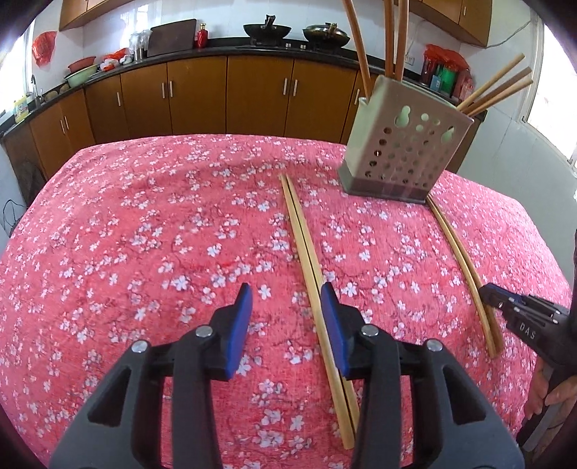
The range offset of the holder seen at (404, 152) beyond the surface at (189, 306) is 6.9 centimeters.
The camera's distance to the surface at (136, 174) comes out to 23.2 centimeters.
Seen from the camera, the surface at (105, 314) lies at a depth of 11.9 centimeters.
The z-distance from the camera to the desk seen at (108, 253) is 15.5 centimeters.
As the crow flies, the holder seen at (404, 152) to the desk seen at (108, 253) is 31.9 centimeters.
The camera's distance to the surface at (383, 308) comes out to 15.9 centimeters.
The surface at (289, 268) lies at roughly 17.5 centimeters from the camera.
